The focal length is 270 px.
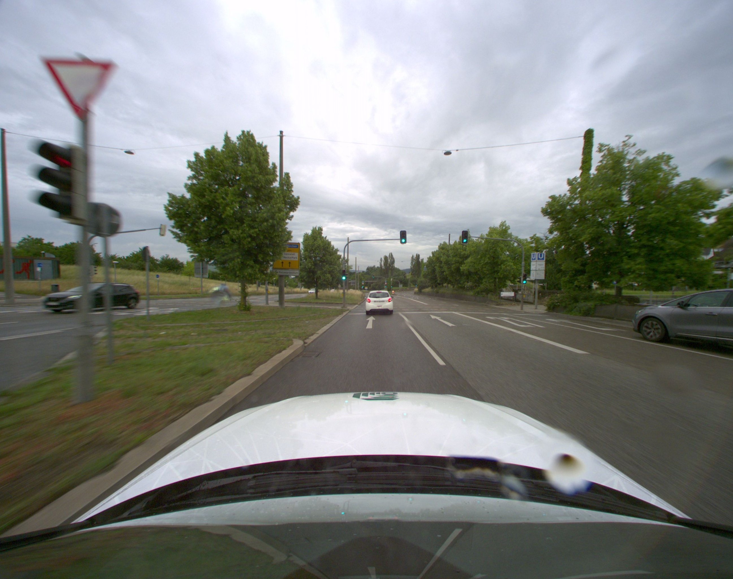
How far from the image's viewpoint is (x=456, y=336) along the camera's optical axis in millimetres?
8354

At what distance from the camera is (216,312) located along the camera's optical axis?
14.3m

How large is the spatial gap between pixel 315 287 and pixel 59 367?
34049 millimetres

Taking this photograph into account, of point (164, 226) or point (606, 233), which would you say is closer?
point (606, 233)

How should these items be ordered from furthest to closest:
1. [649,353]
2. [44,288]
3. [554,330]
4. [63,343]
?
[44,288] > [554,330] > [63,343] > [649,353]

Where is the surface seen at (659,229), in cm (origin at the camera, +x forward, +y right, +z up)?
(1285, 1402, 280)

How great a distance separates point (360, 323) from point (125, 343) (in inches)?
302

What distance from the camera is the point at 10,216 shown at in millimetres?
19698

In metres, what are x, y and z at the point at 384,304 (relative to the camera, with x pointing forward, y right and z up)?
(15.79, 1.05, -0.83)

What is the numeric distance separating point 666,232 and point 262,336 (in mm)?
18810

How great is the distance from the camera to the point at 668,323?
7715 millimetres

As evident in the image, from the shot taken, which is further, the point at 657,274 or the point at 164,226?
the point at 164,226

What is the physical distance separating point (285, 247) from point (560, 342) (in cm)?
1416

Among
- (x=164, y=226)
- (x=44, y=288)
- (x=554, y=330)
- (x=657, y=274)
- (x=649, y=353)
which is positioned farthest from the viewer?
(x=44, y=288)

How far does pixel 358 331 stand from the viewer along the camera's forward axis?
9.92 metres

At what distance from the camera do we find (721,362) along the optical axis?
548 centimetres

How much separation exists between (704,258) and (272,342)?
1952 cm

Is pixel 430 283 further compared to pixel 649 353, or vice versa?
pixel 430 283

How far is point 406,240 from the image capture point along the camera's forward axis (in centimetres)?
2219

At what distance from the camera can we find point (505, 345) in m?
7.03

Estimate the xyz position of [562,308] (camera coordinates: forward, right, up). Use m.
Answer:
(17.44, 12.64, -1.21)

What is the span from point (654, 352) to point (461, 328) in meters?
4.85

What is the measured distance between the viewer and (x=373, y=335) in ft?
29.5
